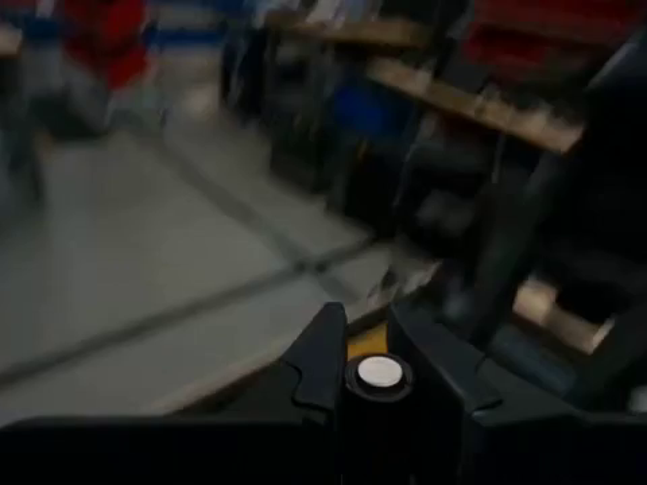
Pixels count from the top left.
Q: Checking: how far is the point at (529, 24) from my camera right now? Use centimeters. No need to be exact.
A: ~315 cm.
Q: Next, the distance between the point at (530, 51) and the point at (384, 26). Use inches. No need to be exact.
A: ~48 in.
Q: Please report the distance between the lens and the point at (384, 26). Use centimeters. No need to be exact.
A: ~372 cm.
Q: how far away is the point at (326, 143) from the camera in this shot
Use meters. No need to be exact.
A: ~2.85 m.
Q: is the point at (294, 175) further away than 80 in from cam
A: Yes.
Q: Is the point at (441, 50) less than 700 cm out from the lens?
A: Yes.
